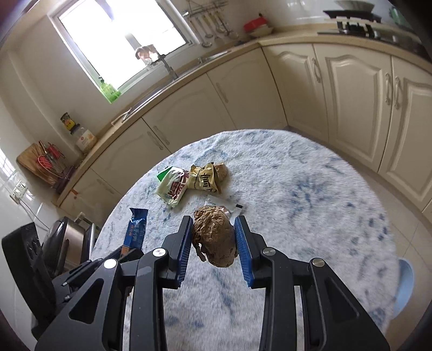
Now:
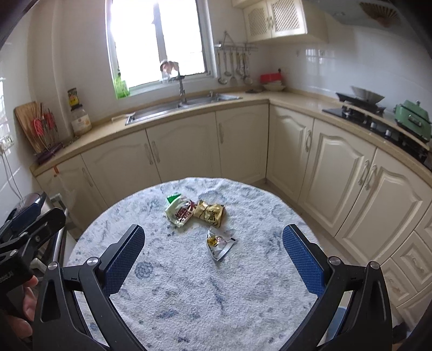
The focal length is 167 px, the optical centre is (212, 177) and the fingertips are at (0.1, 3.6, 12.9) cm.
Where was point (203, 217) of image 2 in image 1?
[198, 186]
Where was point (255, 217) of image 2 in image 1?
[267, 166]
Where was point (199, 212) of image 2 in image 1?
[192, 180]
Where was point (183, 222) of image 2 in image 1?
[177, 200]
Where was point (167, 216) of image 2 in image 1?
[161, 197]
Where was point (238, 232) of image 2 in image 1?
[246, 193]
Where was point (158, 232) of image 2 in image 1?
[154, 220]
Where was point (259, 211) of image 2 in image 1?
[272, 157]
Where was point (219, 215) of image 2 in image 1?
[212, 177]
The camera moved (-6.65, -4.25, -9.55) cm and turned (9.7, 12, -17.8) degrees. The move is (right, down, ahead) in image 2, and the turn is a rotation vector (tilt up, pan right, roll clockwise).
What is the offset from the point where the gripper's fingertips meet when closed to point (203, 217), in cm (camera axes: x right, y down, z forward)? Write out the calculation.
Match in image 1: (198, 186)
Lens distortion: small
With the camera's turn undone = (198, 186) rotated by (-9.7, -12, 17.8) degrees = (155, 205)
Disparity in x = 155 - 203 = -48 px
Pixels from centre = 155 - 212 = -57 px
Depth = (focal length * move right - pixels from centre * move ahead) / disparity = (167 * (-6.65) - (-57) * (-9.55)) / (-48) = (-1110.55 - 544.35) / (-48) = -1654.9 / (-48) = 34.5 cm
Right of the camera ≈ -1.9 cm
Down from the camera ≈ 8.4 cm
Offset = (right, down, depth) - fingertips = (-1.9, 8.4, 34.5) - (0.1, 3.6, 12.9) = (-2.0, 4.8, 21.6) cm
Between the fingers? no
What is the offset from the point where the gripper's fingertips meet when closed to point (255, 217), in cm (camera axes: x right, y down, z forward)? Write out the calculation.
Match in image 1: (267, 166)
Lens distortion: small
With the camera's turn undone = (267, 166) rotated by (-9.7, -12, 17.8) degrees = (227, 205)
Disparity in x = 227 - 255 = -28 px
Pixels from centre = 227 - 212 = 15 px
Depth = (focal length * move right - pixels from centre * move ahead) / disparity = (167 * (-6.65) - 15 * (-9.55)) / (-28) = (-1110.55 - (-143.25)) / (-28) = -967.3 / (-28) = 34.5 cm
Right of the camera ≈ 9.3 cm
Down from the camera ≈ 8.6 cm
Offset = (right, down, depth) - fingertips = (9.3, 8.6, 34.5) - (0.1, 3.6, 12.9) = (9.2, 5.0, 21.6) cm
Between the fingers? no
